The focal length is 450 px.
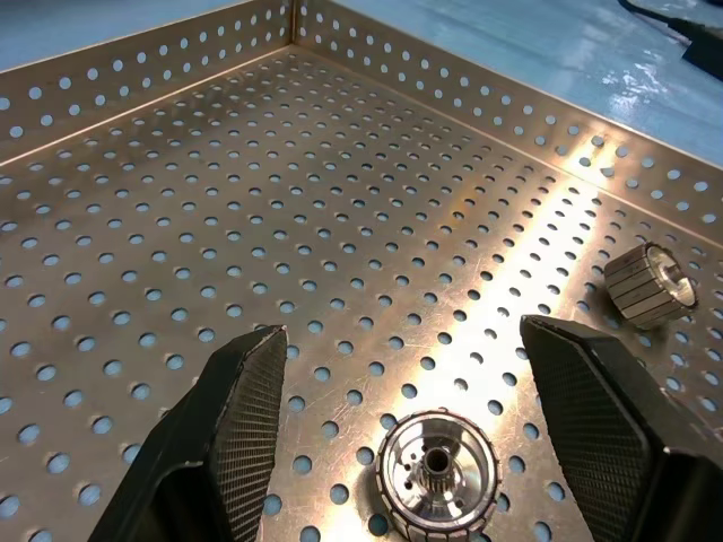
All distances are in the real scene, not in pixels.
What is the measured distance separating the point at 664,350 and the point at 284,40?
34.4 centimetres

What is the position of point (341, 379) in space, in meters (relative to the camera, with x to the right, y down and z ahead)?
(-0.009, 0.046, 0.192)

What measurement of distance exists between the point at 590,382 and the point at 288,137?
0.26 metres

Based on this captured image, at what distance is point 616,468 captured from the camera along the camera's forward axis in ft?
0.22

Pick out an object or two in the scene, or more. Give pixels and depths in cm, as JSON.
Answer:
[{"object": "metal roller", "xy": [437, 471], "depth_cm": 15.5}]

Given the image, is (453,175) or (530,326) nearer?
(530,326)

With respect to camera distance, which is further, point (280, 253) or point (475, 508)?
point (280, 253)

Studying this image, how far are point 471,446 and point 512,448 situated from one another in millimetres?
31

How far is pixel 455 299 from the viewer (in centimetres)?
23.0

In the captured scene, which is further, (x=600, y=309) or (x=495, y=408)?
(x=600, y=309)

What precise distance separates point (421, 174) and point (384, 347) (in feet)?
0.44

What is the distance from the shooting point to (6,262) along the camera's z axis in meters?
0.20

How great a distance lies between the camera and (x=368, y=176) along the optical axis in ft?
0.92

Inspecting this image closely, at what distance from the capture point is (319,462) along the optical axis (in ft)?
0.55

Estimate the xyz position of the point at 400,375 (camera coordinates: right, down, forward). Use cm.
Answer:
(1.7, 4.5, 19.7)

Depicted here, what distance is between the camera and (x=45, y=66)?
229mm

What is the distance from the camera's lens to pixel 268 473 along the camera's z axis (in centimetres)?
8.6

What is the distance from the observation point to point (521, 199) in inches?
11.33
